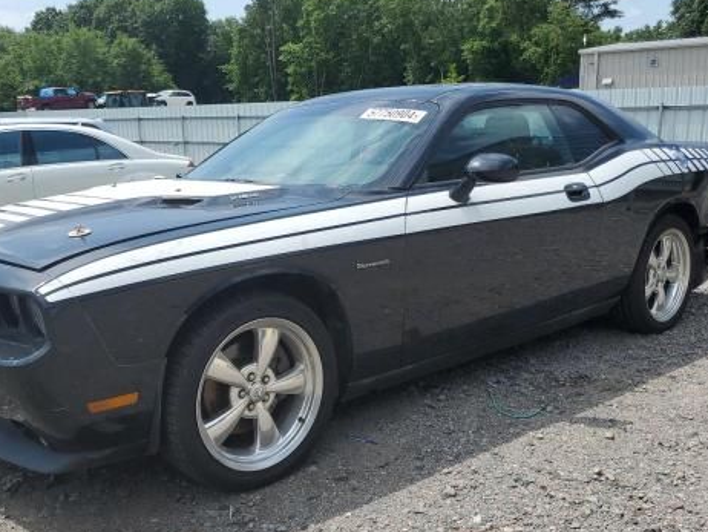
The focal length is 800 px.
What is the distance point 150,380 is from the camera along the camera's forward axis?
2.82 meters

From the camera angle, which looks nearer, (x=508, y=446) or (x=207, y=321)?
(x=207, y=321)

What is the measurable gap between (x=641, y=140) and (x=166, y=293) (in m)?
3.58

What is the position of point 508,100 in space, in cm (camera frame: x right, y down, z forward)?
(83, -90, 444)

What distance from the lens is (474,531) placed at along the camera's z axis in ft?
9.58

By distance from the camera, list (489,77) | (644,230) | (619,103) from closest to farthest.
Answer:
(644,230)
(619,103)
(489,77)

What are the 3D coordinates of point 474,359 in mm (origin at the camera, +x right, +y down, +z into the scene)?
(649, 506, 4358)

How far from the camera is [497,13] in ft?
161

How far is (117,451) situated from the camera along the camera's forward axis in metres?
2.81

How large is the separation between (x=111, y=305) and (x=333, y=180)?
55.7 inches

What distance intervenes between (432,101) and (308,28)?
5700 centimetres

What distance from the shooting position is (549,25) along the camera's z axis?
150 ft

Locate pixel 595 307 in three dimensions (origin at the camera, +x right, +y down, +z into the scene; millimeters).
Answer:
(1438, 249, 4861)

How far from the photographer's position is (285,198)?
356 centimetres

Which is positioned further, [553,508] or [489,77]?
[489,77]

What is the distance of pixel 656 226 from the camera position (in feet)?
16.9

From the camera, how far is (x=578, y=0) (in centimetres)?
5633

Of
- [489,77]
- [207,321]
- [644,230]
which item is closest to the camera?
[207,321]

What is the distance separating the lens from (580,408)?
4077mm

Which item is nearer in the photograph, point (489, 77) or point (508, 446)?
point (508, 446)

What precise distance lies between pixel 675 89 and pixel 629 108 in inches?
29.9

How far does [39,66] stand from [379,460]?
73.8 m

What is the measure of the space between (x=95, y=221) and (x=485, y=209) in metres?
1.86
